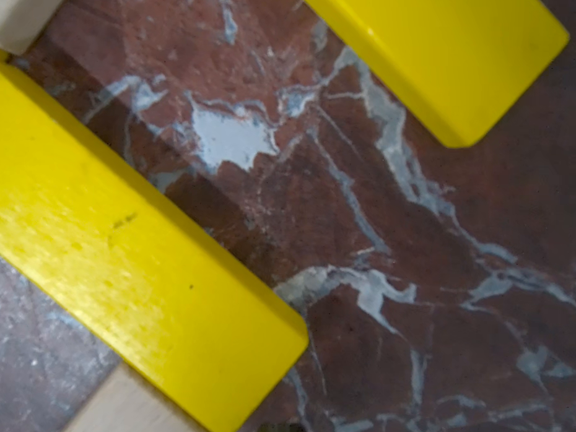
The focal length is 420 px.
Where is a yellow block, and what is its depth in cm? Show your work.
Pixel: (4, 159)
Opposite edges: (59, 303), (154, 189)
Size in the image = √((154 - 59)² + (303 - 189)²) = 148 px
True size ≈ 3.1 cm
Depth = focal length · true size / size in the image = 420 · 3.1 / 148 = 8.8 cm
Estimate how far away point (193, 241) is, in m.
0.092
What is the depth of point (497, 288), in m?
0.109
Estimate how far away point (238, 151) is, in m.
0.103
